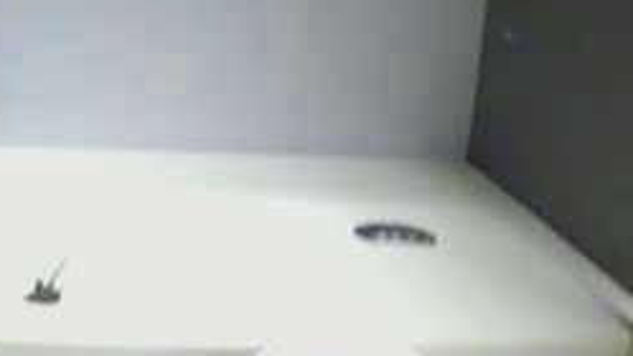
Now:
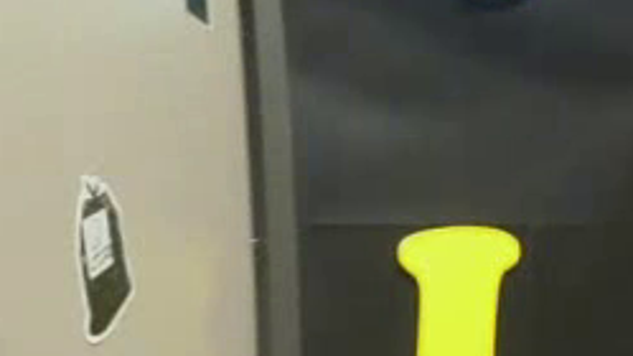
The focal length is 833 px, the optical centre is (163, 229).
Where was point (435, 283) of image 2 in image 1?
out of view
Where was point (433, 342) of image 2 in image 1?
hidden
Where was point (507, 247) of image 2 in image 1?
out of view
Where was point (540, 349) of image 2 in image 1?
out of view
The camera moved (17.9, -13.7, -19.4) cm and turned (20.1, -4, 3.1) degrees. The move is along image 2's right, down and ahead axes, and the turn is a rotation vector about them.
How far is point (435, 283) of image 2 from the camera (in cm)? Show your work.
Same point in image 1: out of view, so can't triangulate
Depth ≈ 95.6 cm
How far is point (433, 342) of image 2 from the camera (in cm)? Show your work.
Same point in image 1: hidden, so can't triangulate
Depth ≈ 95.8 cm
